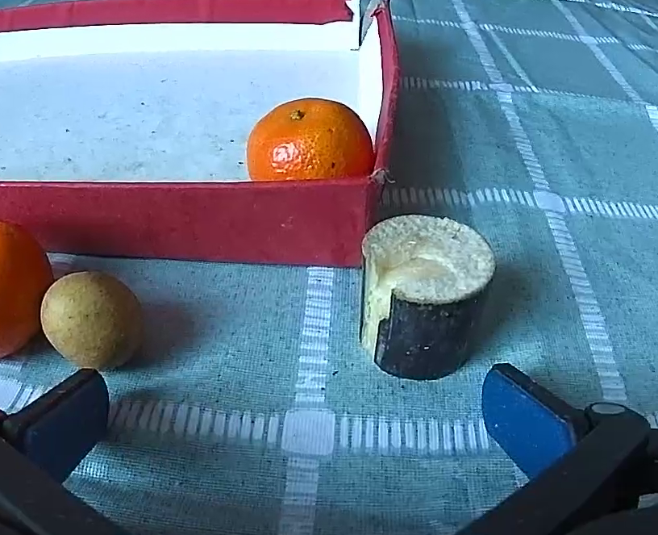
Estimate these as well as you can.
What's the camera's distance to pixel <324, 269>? 19.2cm.
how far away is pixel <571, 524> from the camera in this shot 6.5cm.
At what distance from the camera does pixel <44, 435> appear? 9.6cm.
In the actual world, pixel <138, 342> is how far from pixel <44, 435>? 6.0cm.
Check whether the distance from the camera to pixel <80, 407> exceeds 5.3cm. Yep.
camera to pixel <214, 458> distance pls 14.2cm.
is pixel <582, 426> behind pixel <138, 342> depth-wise Nope.
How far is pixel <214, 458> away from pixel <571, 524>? 9.7cm.
